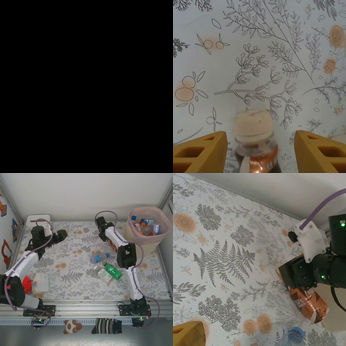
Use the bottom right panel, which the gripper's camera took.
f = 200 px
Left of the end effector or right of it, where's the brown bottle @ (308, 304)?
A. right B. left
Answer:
A.
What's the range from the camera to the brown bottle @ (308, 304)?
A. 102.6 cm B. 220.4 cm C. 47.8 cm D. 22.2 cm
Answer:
C.
